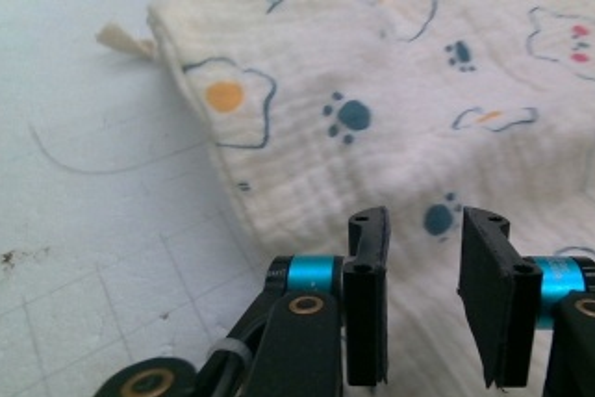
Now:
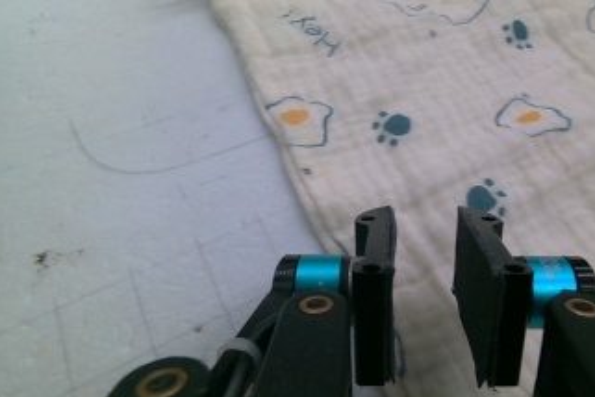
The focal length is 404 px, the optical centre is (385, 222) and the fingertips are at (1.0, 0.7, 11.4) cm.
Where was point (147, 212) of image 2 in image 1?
[111, 210]
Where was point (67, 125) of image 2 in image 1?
[27, 129]
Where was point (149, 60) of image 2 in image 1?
[106, 63]
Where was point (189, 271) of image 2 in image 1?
[155, 263]
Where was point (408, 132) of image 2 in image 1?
[366, 128]
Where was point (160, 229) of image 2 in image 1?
[124, 225]
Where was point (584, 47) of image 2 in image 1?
[528, 71]
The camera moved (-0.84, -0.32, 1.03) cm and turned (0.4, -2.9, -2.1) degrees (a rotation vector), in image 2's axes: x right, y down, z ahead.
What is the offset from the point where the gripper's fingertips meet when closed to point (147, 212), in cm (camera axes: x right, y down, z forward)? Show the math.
In image 1: (111, 210)
Lens distortion: small
Without the rotation = (111, 210) rotated by (-0.4, 2.9, 2.1) degrees = (140, 204)
Shift in y = 204 - 212 = -8 px, too small to triangulate
Depth by eye ~ 12.8 cm
Right of the camera = (x - centre x) * depth / focal length = (147 - 385) * 12.8 / 404 = -7.5 cm
Down from the camera = (y - centre y) * depth / focal length = (212 - 222) * 12.8 / 404 = -0.3 cm
From the fingertips = (right, down, depth) - fingertips = (-7.5, -0.3, 12.8) - (1.0, 0.7, 11.4) = (-8.5, -1.0, 1.4) cm
Would the fingertips close on that exact spot? no
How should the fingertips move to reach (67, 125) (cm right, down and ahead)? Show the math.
In image 1: (27, 129)
Lens distortion: small
Without the rotation = (27, 129) rotated by (-0.4, 2.9, 2.1) degrees = (66, 124)
Shift in x = 66 - 67 = -1 px, too small to triangulate
Depth by eye ~ 14.2 cm
Right of the camera ~ -11.3 cm
Down from the camera ~ -3.5 cm
From the fingertips = (right, down, depth) - fingertips = (-11.3, -3.5, 14.2) - (1.0, 0.7, 11.4) = (-12.3, -4.2, 2.8) cm
Would the fingertips close on that exact spot? no
